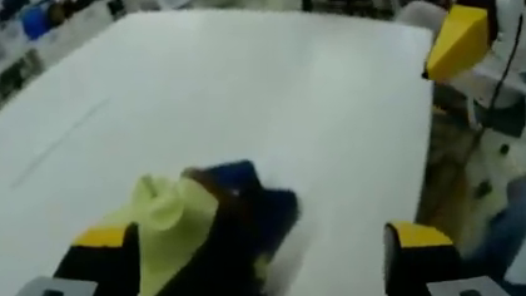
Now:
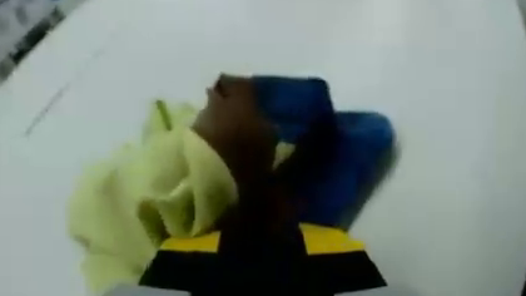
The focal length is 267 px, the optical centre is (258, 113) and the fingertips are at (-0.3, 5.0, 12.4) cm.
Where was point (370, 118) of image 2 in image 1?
[283, 195]
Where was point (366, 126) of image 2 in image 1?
[280, 200]
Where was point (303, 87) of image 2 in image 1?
[239, 168]
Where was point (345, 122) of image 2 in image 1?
[266, 196]
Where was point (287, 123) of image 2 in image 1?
[227, 196]
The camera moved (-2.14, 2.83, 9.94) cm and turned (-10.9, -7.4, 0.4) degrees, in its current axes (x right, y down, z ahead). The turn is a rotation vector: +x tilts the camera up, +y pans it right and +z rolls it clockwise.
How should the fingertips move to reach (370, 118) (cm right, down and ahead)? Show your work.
Same point in image 1: (283, 195)
Lens distortion: too large to triangulate
Depth by eye ≈ 16.4 cm
Right of the camera ≈ 7.3 cm
Down from the camera ≈ 0.3 cm
Offset = (right, down, depth) - fingertips = (7.3, 0.3, 16.4) - (-0.3, 5.0, 12.4) = (7.6, -4.7, 4.0) cm
Would the fingertips close on that exact spot? no
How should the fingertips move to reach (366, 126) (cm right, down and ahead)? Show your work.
Same point in image 1: (280, 200)
Lens distortion: too large to triangulate
Depth by eye ≈ 15.9 cm
Right of the camera ≈ 6.8 cm
Down from the camera ≈ 0.8 cm
Offset = (right, down, depth) - fingertips = (6.8, 0.8, 15.9) - (-0.3, 5.0, 12.4) = (7.1, -4.2, 3.5) cm
Would the fingertips close on that exact spot? no
